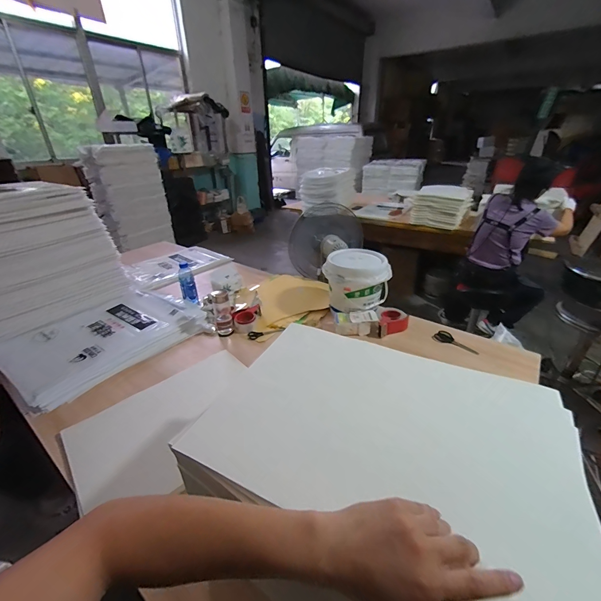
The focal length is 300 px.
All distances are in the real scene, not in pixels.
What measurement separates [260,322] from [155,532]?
1027mm

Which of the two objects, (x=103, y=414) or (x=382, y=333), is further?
(x=382, y=333)

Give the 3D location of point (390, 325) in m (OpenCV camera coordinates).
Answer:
(0.360, 0.099, 1.215)

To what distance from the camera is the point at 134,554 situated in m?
0.288

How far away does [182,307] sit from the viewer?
1.362 metres

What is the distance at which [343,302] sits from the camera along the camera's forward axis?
4.158 ft

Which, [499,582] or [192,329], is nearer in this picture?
[499,582]

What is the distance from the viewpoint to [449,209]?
2.411 meters

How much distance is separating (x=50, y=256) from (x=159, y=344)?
0.563 metres

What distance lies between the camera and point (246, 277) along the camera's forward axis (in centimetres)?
163.8

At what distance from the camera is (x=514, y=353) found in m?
1.120

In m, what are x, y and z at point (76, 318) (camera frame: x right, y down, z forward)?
(-0.997, 0.078, 1.348)

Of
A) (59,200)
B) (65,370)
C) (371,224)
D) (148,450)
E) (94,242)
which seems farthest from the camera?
(371,224)

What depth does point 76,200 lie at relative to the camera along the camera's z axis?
1206 millimetres

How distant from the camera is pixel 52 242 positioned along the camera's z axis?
3.937 ft

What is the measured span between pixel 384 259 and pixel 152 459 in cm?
105.5

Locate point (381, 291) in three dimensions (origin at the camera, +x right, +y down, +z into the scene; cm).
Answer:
(34.6, -3.7, 128.7)

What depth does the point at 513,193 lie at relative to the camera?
1.805m

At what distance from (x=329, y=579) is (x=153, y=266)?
1.920 meters

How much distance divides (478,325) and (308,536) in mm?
2395

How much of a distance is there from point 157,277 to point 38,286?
1.950ft

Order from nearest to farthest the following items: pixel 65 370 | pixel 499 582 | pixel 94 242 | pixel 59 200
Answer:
1. pixel 499 582
2. pixel 65 370
3. pixel 59 200
4. pixel 94 242

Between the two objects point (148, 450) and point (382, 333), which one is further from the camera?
point (382, 333)
